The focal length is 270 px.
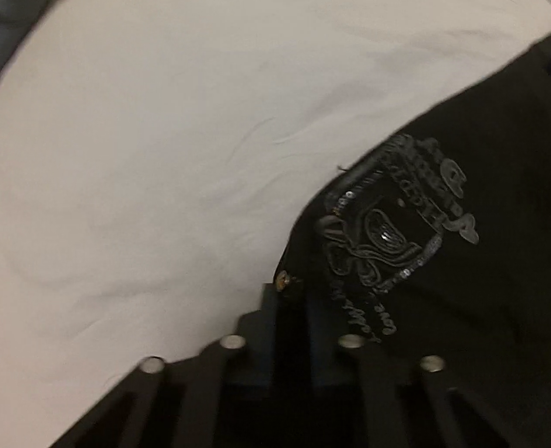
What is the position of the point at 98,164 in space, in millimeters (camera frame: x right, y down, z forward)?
(-113, -37, 141)

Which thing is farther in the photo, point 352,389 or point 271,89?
point 271,89

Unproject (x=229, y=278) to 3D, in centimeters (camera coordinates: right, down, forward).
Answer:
(-2.3, 2.7, 13.0)

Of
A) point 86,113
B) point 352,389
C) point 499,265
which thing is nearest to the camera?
point 352,389

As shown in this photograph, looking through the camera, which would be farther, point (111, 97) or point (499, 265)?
point (111, 97)

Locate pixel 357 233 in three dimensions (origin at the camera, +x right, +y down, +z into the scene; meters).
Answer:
(0.038, 0.004, 0.122)

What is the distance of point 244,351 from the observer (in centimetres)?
7.7

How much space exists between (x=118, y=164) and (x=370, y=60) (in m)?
0.168

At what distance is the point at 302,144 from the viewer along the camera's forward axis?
13.8cm

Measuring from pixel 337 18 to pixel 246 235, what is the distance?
0.161m

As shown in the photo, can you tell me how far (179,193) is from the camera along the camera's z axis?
136mm

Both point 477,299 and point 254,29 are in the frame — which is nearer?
point 477,299

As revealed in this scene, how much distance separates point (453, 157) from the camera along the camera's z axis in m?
0.121

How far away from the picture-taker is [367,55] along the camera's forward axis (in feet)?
0.457

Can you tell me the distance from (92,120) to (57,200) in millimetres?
61

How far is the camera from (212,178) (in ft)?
0.449

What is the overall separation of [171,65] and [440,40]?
192 mm

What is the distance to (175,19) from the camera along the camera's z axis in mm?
160

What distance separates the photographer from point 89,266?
0.438ft

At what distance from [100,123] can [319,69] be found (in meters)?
0.148

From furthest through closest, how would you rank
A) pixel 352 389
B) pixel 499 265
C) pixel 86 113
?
pixel 86 113 → pixel 499 265 → pixel 352 389

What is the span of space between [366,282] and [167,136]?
0.132 m

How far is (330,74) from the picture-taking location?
14.1 cm
